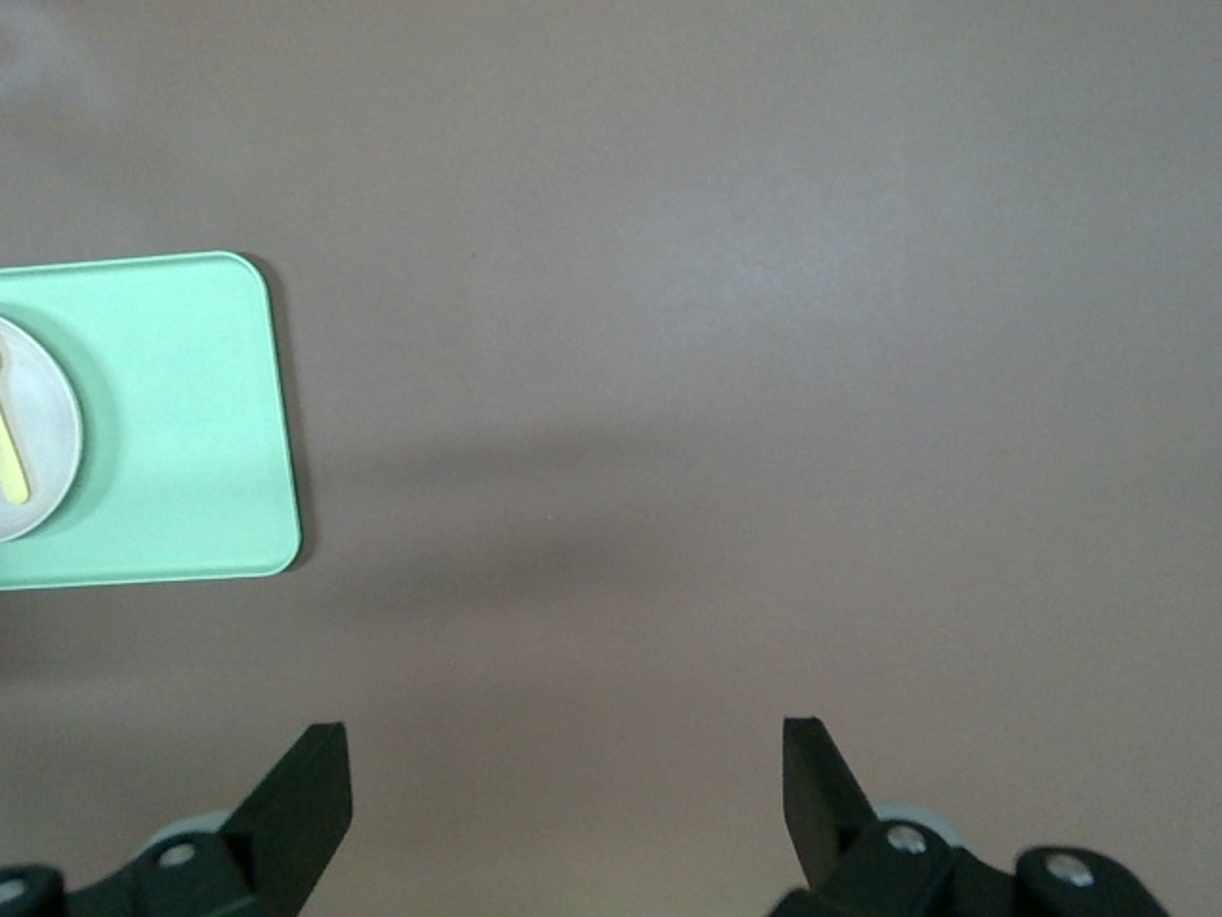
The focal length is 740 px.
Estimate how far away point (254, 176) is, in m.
0.575
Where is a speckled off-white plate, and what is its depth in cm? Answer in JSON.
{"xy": [35, 390], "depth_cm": 60.8}
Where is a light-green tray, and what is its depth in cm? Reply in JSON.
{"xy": [163, 342], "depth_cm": 59.7}
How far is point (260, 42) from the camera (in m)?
0.558
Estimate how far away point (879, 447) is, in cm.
58.2
